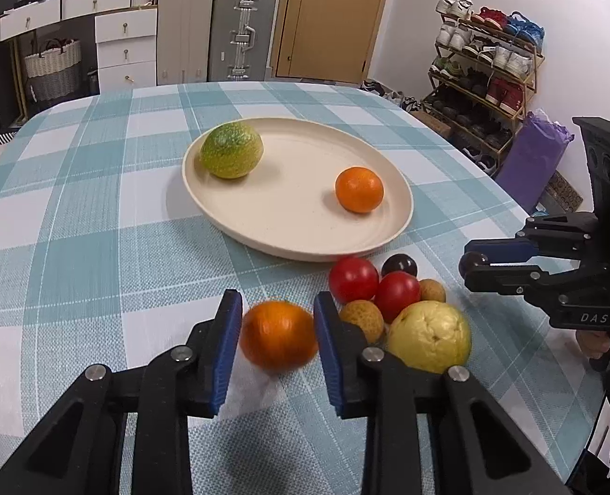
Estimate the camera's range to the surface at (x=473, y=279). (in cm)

Around 15.8 cm.

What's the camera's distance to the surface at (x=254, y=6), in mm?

About 1176 mm from the camera.

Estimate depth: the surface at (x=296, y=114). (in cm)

Estimated at 43.6 cm.

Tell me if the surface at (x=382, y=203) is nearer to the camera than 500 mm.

Yes

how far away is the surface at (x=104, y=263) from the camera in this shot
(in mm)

The depth is 182 mm.

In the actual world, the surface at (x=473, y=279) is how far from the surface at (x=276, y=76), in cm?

About 249.2 cm, straight-line.

